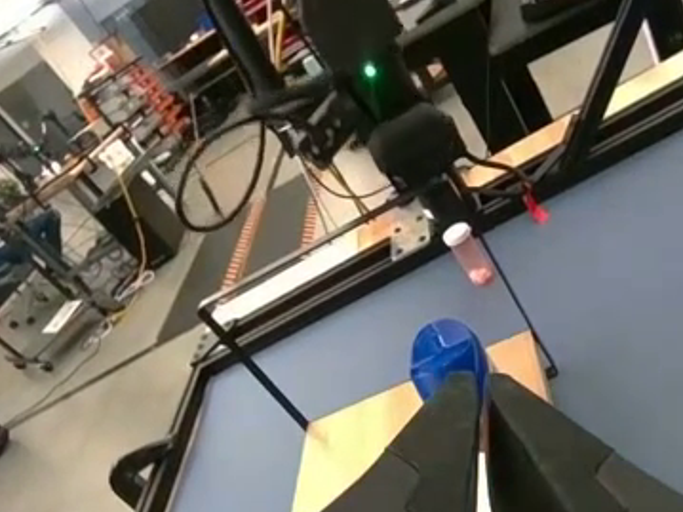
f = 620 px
The surface at (10, 332) vs the surface at (337, 341): how much deeper into the scene is the first? 331 cm
The surface at (77, 189) vs the surface at (569, 210): how much deeper into the scene is the first? 345 cm
The surface at (12, 204) vs the surface at (626, 501): how much deeper into the scene is the first? 375 cm
Tell me how far into the scene the surface at (2, 452) sits, measured from the camera. 335 cm
Give the 3D distance separating the surface at (2, 452) and the surface at (569, 210). 352 cm
What's the spatial distance between the surface at (337, 341) and the surface at (77, 189)? 379 cm
